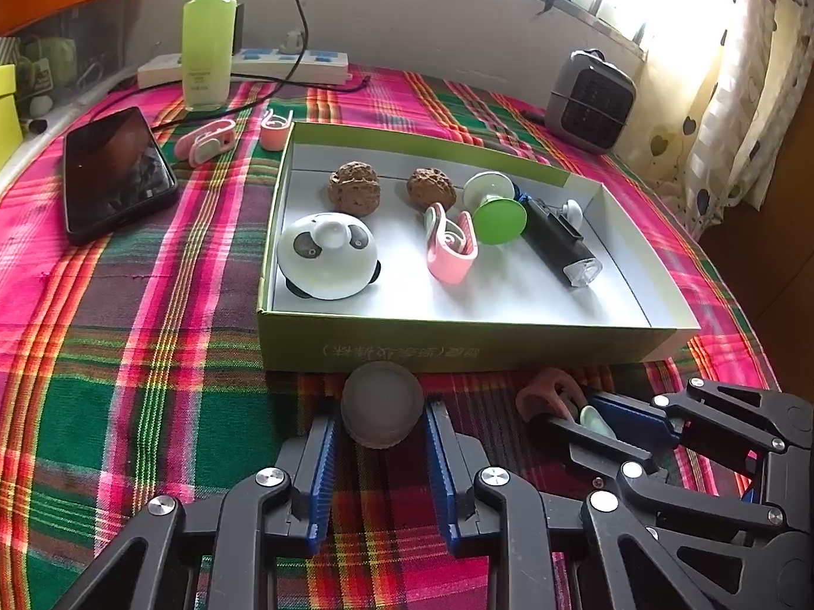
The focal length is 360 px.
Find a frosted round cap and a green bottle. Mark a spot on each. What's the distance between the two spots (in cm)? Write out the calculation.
Frosted round cap: pixel (381, 399), depth ≈ 11.6 cm
Green bottle: pixel (195, 65), depth ≈ 22.5 cm
Offset across the image ≈ 28.7 cm
Depth offset = 22.5 - 11.6 = 10.9 cm
Straight-line distance = √(offset across the image² + depth offset²) = √(28.7² + 10.9²) = 30.7 cm
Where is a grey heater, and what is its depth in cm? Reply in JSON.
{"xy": [591, 96], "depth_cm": 34.3}
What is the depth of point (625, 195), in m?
0.342
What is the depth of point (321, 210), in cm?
19.3
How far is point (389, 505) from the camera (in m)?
0.111
